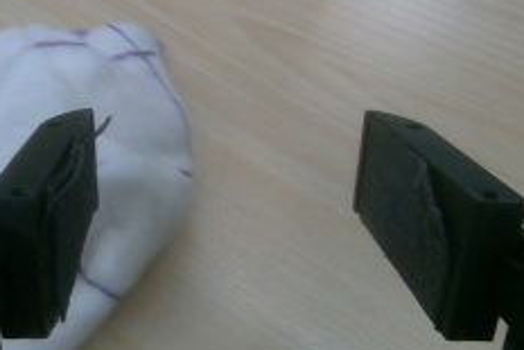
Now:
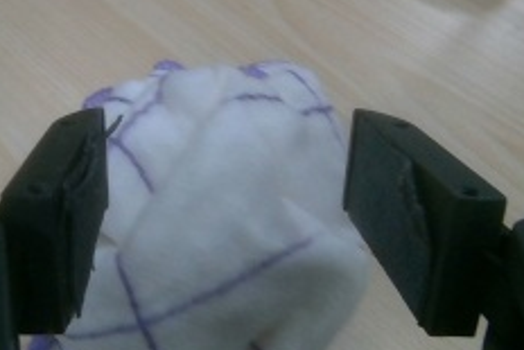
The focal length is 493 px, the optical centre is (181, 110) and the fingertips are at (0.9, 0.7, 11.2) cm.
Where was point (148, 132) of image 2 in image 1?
out of view
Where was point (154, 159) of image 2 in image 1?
out of view
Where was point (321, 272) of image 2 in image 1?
[120, 187]
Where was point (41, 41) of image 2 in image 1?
out of view
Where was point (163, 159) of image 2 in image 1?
out of view
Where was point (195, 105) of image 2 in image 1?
out of view
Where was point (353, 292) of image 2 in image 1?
[161, 204]
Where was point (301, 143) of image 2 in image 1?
[107, 81]
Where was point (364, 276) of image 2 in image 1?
[187, 195]
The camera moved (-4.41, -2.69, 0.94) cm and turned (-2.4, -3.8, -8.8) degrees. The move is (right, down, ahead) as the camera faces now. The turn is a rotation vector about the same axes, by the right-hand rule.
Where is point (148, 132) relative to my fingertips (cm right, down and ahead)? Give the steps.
In image 1: out of view, so can't triangulate
Estimated depth ≈ 13.0 cm
Right of the camera = (x − centre x) × depth ÷ focal length = (148 − 181) × 13.0 ÷ 493 = -0.9 cm
Down from the camera = (y − centre y) × depth ÷ focal length = (132 − 110) × 13.0 ÷ 493 = 0.6 cm
Offset = (right, down, depth) − fingertips = (-0.9, 0.6, 13.0) − (0.9, 0.7, 11.2) = (-1.8, -0.1, 1.8) cm
Would the fingertips close on that exact spot? no
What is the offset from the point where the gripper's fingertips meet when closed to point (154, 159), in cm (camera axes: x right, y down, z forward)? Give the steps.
In image 1: out of view, so can't triangulate
Estimated depth ≈ 12.6 cm
Right of the camera = (x − centre x) × depth ÷ focal length = (154 − 181) × 12.6 ÷ 493 = -0.7 cm
Down from the camera = (y − centre y) × depth ÷ focal length = (159 − 110) × 12.6 ÷ 493 = 1.3 cm
Offset = (right, down, depth) − fingertips = (-0.7, 1.3, 12.6) − (0.9, 0.7, 11.2) = (-1.6, 0.6, 1.4) cm
Would the fingertips close on that exact spot? maybe
